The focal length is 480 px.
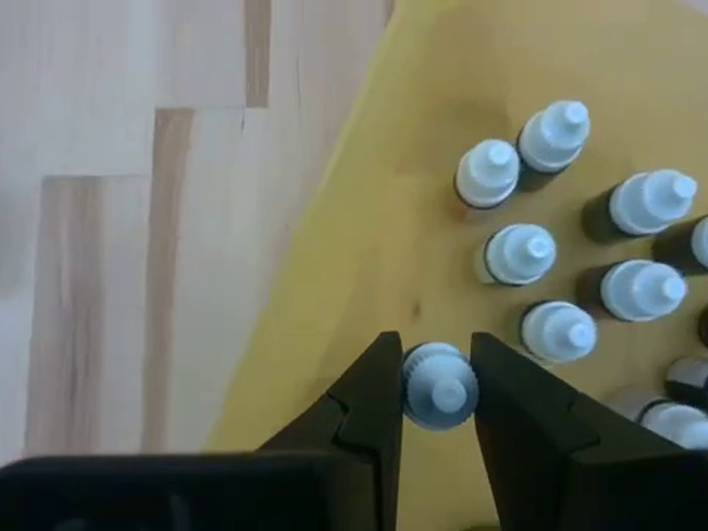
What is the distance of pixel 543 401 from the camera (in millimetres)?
70

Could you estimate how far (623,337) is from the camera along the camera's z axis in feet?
0.533

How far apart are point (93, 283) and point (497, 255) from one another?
147 millimetres

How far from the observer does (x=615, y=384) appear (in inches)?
6.35

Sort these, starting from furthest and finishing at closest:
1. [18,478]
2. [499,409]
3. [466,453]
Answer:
[466,453], [499,409], [18,478]

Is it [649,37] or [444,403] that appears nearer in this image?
[444,403]

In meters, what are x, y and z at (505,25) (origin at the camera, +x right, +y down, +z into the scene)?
(0.057, -0.091, 0.177)

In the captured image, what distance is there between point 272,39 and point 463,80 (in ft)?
0.246

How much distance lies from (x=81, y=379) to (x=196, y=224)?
0.232 feet

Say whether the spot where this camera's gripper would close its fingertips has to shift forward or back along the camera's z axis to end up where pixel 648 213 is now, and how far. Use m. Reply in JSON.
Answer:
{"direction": "forward", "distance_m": 0.019}

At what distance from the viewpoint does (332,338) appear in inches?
6.83

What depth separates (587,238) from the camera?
0.545ft

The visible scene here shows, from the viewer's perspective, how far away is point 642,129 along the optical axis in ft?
0.550

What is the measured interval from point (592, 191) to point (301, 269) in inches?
4.31

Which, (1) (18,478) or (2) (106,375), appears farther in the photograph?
(2) (106,375)

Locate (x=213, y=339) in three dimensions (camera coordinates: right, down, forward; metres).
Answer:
(-0.051, 0.027, 0.178)

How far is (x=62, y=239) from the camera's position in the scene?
0.617ft

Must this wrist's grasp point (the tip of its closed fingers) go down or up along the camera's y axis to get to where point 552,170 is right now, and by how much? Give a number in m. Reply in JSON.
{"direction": "up", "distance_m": 0.048}

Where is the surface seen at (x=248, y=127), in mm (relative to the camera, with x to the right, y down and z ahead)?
(-39, -52, 184)

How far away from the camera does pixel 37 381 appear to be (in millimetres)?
184

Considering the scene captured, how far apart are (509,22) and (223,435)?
0.609 ft

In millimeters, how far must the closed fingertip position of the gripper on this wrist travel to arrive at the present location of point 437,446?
74

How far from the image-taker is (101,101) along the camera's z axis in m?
0.191

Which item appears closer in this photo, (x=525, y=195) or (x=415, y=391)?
(x=415, y=391)

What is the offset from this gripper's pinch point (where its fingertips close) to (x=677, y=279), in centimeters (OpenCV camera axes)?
(6.8, -1.5, 1.4)

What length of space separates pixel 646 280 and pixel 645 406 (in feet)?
0.144

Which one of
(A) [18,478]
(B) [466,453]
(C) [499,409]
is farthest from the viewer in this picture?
(B) [466,453]
